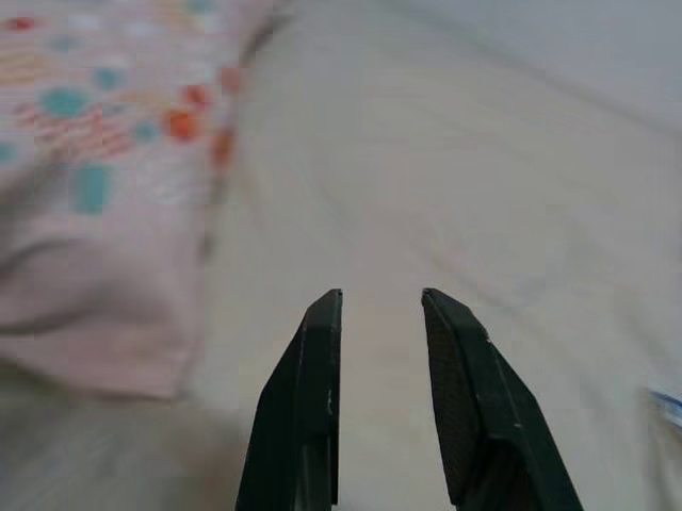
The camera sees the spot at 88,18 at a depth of 329mm.
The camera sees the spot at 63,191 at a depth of 270mm.
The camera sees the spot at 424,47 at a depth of 819mm.
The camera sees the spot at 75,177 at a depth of 276mm.
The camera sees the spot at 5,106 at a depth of 262mm.
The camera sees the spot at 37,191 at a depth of 260mm.
